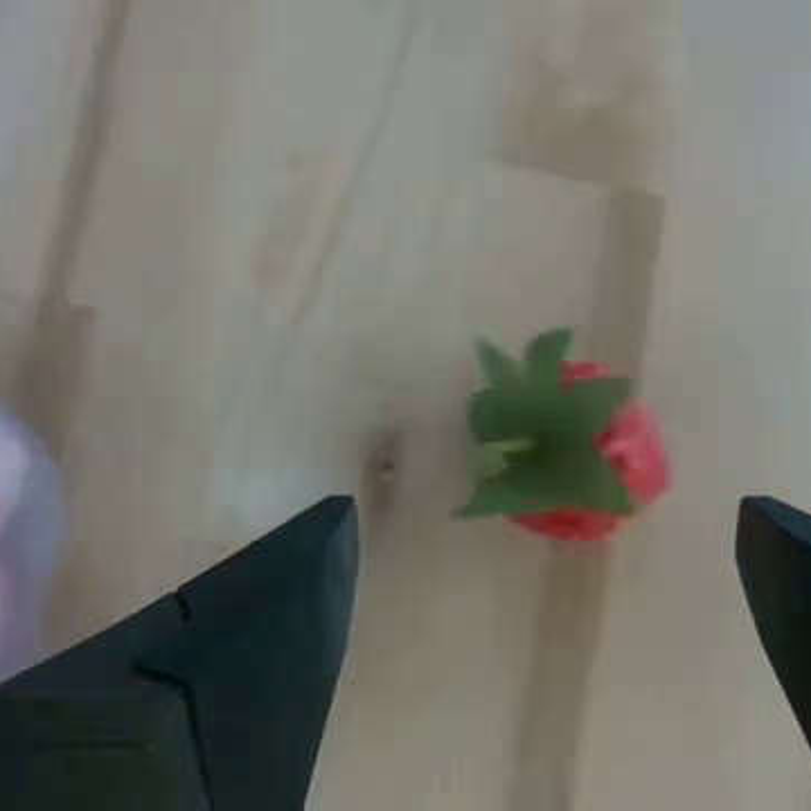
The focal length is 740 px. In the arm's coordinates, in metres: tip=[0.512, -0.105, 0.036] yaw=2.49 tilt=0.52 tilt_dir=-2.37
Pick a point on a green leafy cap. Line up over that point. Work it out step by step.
Green leafy cap: at (562, 440)
Spot straight below the gripper: (551, 524)
Offset right in the picture: about 0.003 m
Offset up in the picture: about 0.015 m
Picture right, in the arm's axes = (cos(yaw), sin(yaw)) = (cos(2.49), sin(2.49)) = (-0.795, 0.606)
Picture up, in the arm's axes = (-sin(yaw), cos(yaw)) = (-0.606, -0.795)
Move = offset right * picture right + offset up * picture up = 0.003 * (-0.795, 0.606) + 0.015 * (-0.606, -0.795) = (-0.011, -0.010) m
Target = tip + move = (0.512, -0.105) + (-0.011, -0.010) = (0.501, -0.115) m
Length of the move = sqrt((-0.011)^2 + (-0.010)^2) = 0.015 m
Lined up before the move (within 0.02 m)? 0.015 < 0.02, so yes
